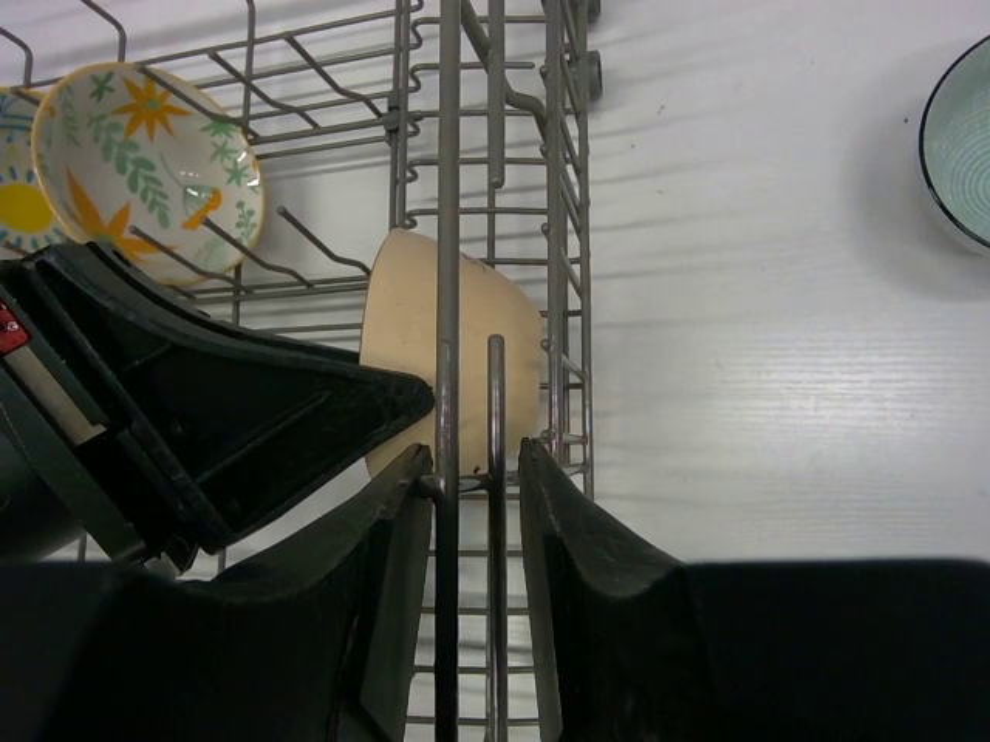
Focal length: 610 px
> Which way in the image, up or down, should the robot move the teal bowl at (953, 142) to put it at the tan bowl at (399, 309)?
Down.
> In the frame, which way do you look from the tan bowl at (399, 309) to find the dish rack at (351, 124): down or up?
Up.
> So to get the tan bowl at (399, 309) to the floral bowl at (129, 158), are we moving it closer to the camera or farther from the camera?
Farther.
